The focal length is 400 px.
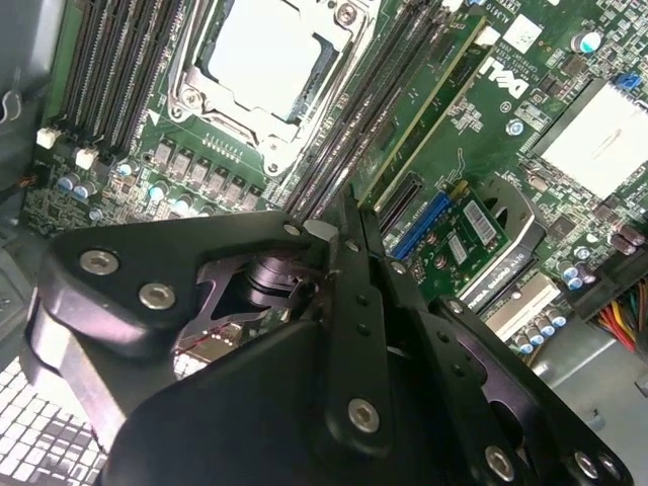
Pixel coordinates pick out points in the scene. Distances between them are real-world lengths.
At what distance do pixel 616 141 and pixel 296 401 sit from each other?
0.20m

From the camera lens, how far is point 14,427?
0.34 m

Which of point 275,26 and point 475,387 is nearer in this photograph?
point 475,387

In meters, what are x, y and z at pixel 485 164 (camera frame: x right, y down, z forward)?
(0.085, -0.039, 0.208)

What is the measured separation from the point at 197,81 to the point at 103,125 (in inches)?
2.29

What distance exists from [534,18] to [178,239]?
0.591ft

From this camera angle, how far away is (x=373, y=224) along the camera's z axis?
6.11 inches

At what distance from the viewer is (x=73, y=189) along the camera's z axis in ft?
0.73

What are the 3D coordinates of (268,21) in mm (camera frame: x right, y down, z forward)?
(-24, -96, 176)

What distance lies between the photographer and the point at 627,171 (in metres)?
0.19

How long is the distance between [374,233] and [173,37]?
0.13 metres

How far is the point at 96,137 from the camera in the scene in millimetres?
209

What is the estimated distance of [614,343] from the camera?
0.22 metres

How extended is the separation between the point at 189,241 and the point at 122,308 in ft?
0.09

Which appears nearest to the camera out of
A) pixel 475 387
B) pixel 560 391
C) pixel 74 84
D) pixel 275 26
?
pixel 475 387

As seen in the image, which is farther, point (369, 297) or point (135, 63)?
point (135, 63)

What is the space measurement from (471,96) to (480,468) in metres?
0.17

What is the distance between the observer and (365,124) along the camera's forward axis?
0.20m

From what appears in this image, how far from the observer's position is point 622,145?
0.19 m

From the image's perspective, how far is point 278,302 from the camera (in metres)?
0.11

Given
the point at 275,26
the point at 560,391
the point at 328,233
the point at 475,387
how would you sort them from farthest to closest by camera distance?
the point at 560,391 > the point at 275,26 > the point at 328,233 > the point at 475,387

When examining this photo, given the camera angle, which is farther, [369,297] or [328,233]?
[328,233]

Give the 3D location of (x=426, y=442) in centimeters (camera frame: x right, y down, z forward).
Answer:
(1.9, 3.7, 7.2)
